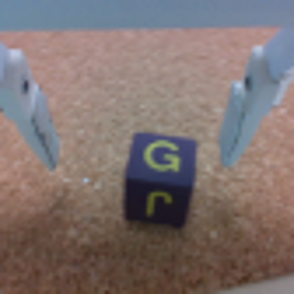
Depth reading at the dark blue cube at (162, 176) in inches? -> 7.1 inches
From this photo, how wide is the dark blue cube at (162, 176) in inches? -> 1.3 inches
